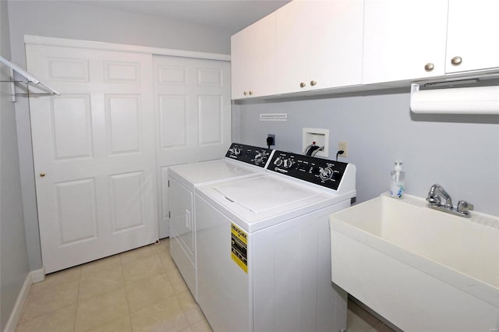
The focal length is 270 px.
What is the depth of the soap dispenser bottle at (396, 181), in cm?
145.6
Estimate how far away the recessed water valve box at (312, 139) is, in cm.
199.7
